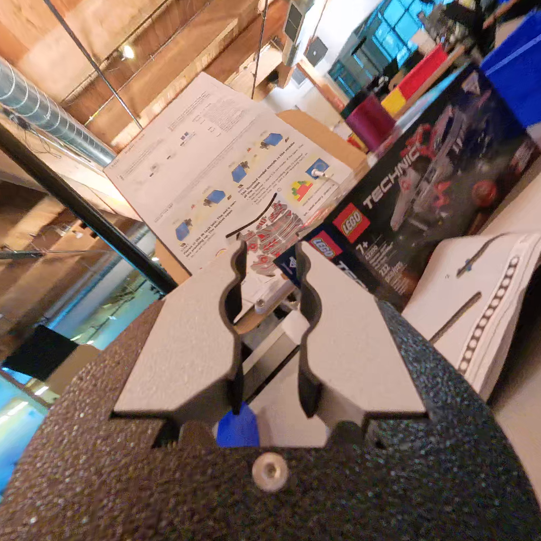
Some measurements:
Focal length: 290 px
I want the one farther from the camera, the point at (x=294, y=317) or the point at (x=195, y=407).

the point at (x=294, y=317)

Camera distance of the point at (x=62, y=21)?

2094 millimeters

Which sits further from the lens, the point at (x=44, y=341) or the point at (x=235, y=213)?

the point at (x=44, y=341)

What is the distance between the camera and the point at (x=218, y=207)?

466 millimeters

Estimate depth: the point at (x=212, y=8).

3973 millimeters

